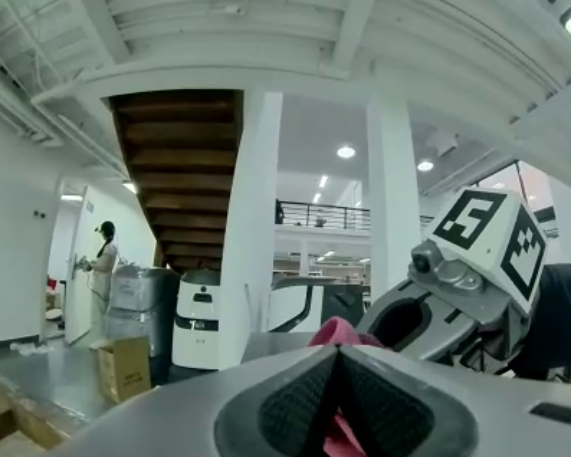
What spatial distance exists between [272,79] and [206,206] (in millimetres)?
1606

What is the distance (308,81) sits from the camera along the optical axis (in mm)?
1405

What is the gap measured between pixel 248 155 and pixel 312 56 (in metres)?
0.861

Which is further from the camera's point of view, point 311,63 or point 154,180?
point 154,180

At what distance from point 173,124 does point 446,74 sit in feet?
8.165

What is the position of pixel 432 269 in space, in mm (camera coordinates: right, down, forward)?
(123, 35, 154)

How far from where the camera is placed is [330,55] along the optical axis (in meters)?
1.346

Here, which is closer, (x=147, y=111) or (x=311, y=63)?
(x=311, y=63)

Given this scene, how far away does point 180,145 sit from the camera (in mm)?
2179

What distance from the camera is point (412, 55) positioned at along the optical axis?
120.9cm

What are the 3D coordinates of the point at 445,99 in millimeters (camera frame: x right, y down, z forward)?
(1267, -1117, 1357)

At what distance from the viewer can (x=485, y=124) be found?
135.5cm

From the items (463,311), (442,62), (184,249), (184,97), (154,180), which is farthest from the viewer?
(184,249)

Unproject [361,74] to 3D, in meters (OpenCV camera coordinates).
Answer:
(0.518, -1.178, 1.379)

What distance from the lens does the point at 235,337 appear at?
119.2cm

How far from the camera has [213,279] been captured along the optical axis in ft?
6.298

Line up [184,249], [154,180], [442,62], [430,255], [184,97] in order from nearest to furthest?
[430,255] < [442,62] < [184,97] < [154,180] < [184,249]

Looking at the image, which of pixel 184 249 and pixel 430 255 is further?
pixel 184 249

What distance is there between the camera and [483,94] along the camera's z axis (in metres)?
1.261

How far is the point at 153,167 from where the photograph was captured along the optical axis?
2.295 metres

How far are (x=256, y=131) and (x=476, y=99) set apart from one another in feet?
6.502

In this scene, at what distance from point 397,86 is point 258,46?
1061mm

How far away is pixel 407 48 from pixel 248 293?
2.125 metres
